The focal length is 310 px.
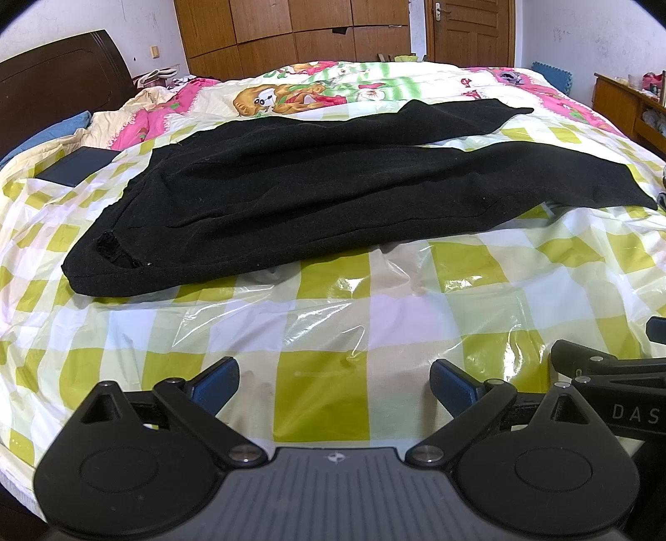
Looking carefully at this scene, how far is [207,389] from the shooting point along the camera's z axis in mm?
108

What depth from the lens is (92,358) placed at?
20.1 cm

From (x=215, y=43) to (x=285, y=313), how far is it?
97.04 inches

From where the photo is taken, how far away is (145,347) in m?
0.206

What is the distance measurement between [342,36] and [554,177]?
218.6cm

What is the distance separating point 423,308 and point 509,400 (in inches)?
5.18

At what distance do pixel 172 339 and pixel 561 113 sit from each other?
98.9 cm

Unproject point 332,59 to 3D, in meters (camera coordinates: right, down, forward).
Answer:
(-0.018, -1.663, 1.801)

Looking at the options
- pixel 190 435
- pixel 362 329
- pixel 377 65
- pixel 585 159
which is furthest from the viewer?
pixel 377 65

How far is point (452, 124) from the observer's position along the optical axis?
0.400m

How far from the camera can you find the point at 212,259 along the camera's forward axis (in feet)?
0.803

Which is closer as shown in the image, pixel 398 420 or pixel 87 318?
pixel 398 420

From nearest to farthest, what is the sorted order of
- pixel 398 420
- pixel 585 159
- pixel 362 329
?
1. pixel 398 420
2. pixel 362 329
3. pixel 585 159

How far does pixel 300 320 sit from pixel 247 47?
2397 millimetres

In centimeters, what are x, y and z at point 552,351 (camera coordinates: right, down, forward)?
(13.0, 3.7, 15.1)

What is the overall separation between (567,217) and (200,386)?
33.7 centimetres

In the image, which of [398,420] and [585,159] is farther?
[585,159]

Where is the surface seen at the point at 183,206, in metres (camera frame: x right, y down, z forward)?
(-0.161, -0.088, 0.295)

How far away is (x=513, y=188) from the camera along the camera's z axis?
259mm

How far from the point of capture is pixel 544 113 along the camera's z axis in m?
0.551

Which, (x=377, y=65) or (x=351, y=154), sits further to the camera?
(x=377, y=65)

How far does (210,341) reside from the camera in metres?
0.208

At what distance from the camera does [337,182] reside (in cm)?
27.8
